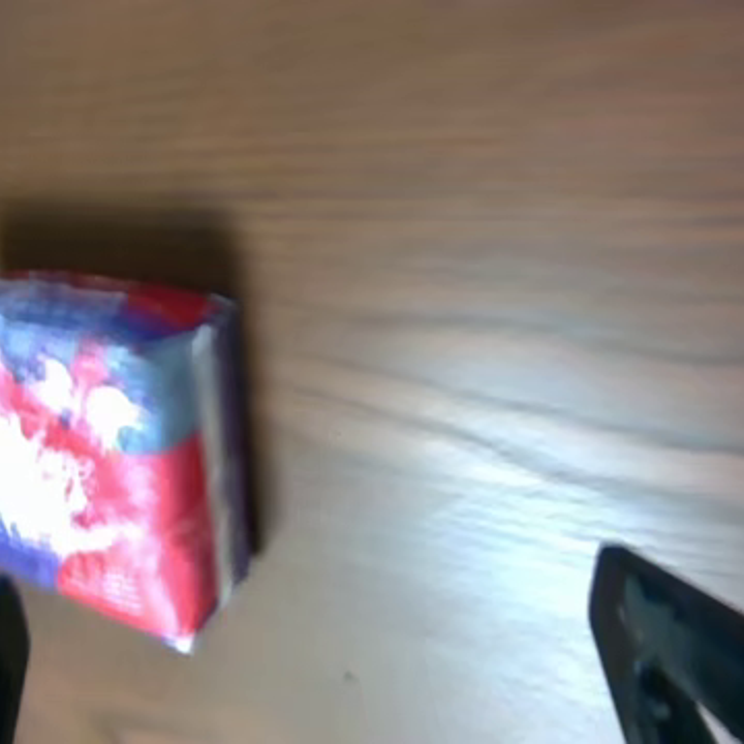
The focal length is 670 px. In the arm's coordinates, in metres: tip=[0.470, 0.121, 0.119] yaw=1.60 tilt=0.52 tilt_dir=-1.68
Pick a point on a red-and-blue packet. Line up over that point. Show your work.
Red-and-blue packet: at (75, 370)
Spot straight below the gripper: (502, 356)
Gap right in the picture ≈ -0.120 m
Gap up in the picture ≈ -0.010 m
Picture right, in the arm's axes = (cos(yaw), sin(yaw)) = (cos(1.60), sin(1.60)) = (-0.029, 1.000)
Picture up, in the arm's axes = (-sin(yaw), cos(yaw)) = (-1.000, -0.029)
Move = gap right × picture right + gap up × picture up = -0.120 × (-0.029, 1.000) + (-0.010) × (-1.000, -0.029) = (0.013, -0.120) m
Goal = tip + move = (0.470, 0.121) + (0.013, -0.120) = (0.483, 0.001) m
Distance to move = √(0.013² + (-0.120)²) = 0.121 m
Lined up before moving (within 0.02 m)? 0.121 ≥ 0.02, so no
